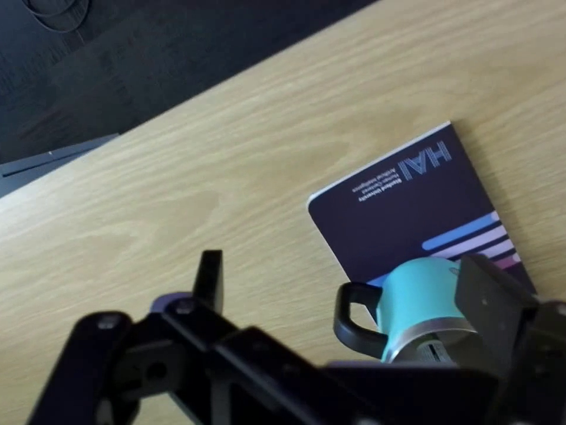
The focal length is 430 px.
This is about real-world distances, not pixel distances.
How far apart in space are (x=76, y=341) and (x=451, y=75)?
13.33 inches

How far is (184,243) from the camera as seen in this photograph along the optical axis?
433 millimetres

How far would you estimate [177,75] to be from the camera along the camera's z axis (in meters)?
1.23

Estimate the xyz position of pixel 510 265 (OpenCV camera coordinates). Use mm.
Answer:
(193, 45, 376)

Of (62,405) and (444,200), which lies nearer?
(62,405)

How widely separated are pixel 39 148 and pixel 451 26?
4.515ft

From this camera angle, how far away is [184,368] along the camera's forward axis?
4.50 inches

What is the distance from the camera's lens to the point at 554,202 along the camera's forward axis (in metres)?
0.37

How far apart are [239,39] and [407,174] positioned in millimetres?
946

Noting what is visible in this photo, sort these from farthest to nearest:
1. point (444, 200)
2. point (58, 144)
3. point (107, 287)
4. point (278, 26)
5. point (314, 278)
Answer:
point (58, 144)
point (278, 26)
point (107, 287)
point (314, 278)
point (444, 200)

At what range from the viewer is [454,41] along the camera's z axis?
0.34m

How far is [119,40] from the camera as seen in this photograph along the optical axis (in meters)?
1.22

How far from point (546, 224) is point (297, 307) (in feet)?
0.76

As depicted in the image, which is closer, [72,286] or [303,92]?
[303,92]

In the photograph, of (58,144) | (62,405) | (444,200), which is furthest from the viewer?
(58,144)

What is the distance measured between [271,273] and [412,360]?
0.532 feet

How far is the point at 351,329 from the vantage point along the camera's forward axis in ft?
1.14

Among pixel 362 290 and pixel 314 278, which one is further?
pixel 314 278

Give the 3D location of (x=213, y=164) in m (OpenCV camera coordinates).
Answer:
(-0.065, -0.045, 0.401)

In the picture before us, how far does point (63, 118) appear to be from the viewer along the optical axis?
1323 mm

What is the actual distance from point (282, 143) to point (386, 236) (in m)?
0.12

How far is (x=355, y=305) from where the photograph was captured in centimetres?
42.3

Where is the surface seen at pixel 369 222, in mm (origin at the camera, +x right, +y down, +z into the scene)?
(76, 9, 385)
